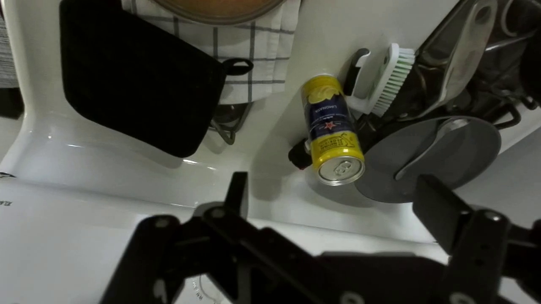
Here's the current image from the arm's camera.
Distance between the brush @ (x=391, y=80) and the surface at (x=69, y=79) please
No need to be exact. Answer in a sentence. A straight line from the brush @ (x=391, y=80) to the surface at (x=69, y=79) would be 0.38m long.
Distance between the surface at (x=275, y=265) and the surface at (x=60, y=90) please
No need to be exact. Answer in a sentence. A straight line from the surface at (x=275, y=265) to the surface at (x=60, y=90) would be 0.45m long.
Distance between the surface at (x=359, y=164) and the surface at (x=337, y=135) please
No need to be exact. Answer in a sentence. A straight line from the surface at (x=359, y=164) to the surface at (x=337, y=135) would be 0.04m long.
Distance between the surface at (x=189, y=271) and the surface at (x=112, y=184) please
No need to be exact. Answer in a sentence. A straight line from the surface at (x=189, y=271) to the surface at (x=112, y=184) would be 0.41m long.
What's the z-distance of the brush @ (x=391, y=80) from the camera? No need to be exact. Answer in a sentence. The depth at the brush @ (x=391, y=80) is 0.39m.
Which has the larger depth value, the surface at (x=112, y=184) or the surface at (x=337, y=135)? Answer in a sentence. Between the surface at (x=112, y=184) and the surface at (x=337, y=135), the more distant from the lens is the surface at (x=112, y=184).
